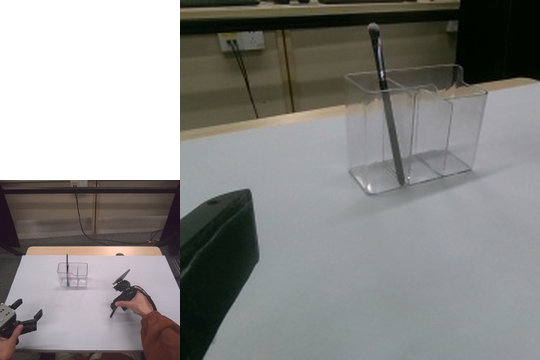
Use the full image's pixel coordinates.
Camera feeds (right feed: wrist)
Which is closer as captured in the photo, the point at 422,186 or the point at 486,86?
the point at 422,186

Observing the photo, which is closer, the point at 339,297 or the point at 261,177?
the point at 339,297

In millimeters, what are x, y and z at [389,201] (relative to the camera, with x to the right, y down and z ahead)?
(27, 20, 301)

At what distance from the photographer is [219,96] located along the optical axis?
140.0cm

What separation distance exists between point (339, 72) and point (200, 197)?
4.636 feet

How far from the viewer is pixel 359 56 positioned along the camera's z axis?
162.1 centimetres

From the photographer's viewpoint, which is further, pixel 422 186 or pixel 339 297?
pixel 422 186

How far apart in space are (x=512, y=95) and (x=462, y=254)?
427mm

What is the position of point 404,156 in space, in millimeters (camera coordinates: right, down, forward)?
(41, -21, 299)

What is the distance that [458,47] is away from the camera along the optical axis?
1.403 metres

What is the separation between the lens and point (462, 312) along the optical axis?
200 millimetres

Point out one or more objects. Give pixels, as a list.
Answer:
- clear two-compartment holder (432, 126)

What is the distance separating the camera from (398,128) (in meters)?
0.282

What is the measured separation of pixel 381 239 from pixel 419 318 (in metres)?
0.074

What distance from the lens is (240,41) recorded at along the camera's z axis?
132.3 cm

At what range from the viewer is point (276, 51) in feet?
4.667

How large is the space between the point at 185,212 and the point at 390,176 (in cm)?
18.7

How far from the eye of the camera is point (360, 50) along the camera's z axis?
5.280 feet
